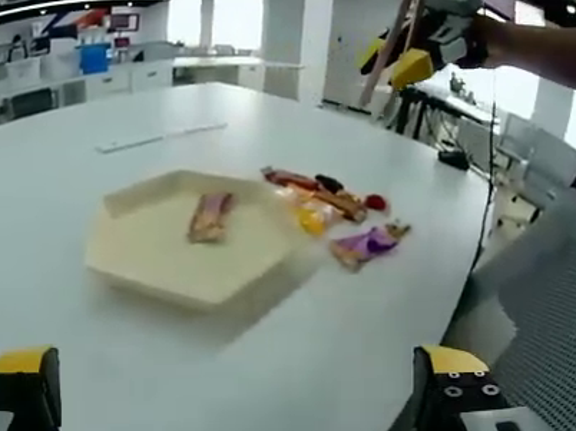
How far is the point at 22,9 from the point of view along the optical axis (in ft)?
10.851

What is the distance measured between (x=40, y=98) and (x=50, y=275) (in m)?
3.059

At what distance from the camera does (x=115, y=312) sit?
0.678 feet

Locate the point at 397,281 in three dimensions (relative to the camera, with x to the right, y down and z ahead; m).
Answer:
(0.116, 0.067, 0.298)

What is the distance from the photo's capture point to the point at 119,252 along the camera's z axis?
26.0 centimetres

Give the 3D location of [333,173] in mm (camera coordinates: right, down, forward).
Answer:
(77, -70, 509)

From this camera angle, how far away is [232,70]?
3.032m

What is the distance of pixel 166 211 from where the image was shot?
0.333 meters

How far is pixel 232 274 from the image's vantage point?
10.44 inches

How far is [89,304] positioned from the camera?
20.6cm

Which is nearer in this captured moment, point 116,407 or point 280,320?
point 116,407

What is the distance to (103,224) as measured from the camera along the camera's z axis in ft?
0.882

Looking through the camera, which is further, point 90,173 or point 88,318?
point 90,173

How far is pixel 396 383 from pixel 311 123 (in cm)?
70.0

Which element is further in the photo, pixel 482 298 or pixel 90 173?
pixel 90 173

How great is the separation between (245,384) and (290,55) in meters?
4.544

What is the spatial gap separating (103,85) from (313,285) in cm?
243.7

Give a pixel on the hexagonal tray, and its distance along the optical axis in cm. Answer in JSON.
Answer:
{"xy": [158, 261], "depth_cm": 26.1}
